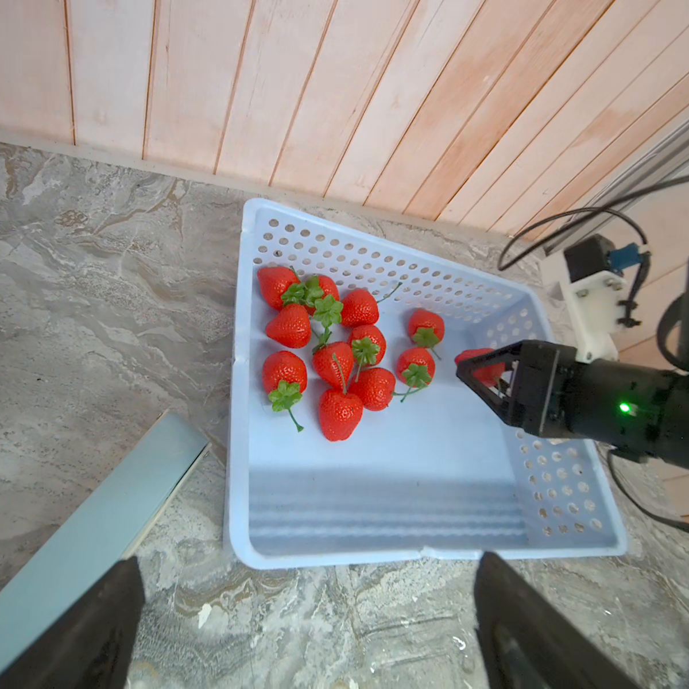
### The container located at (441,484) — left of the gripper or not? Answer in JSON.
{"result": false}

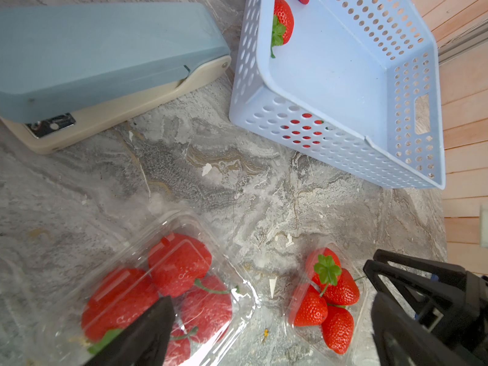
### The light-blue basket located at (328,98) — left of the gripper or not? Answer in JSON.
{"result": false}

